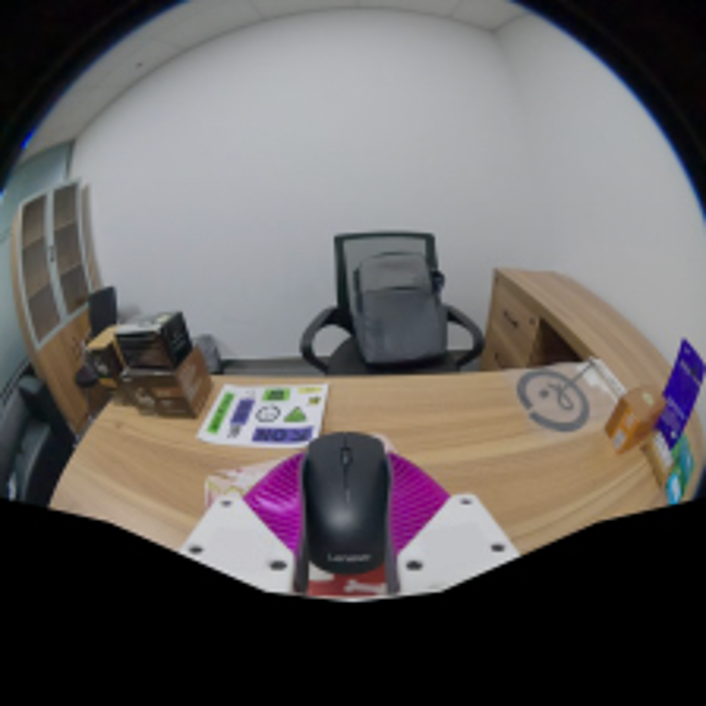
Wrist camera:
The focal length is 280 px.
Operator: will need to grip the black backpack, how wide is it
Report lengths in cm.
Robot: about 32.7 centimeters
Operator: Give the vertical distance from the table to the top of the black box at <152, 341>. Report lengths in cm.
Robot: about 17.0 centimeters
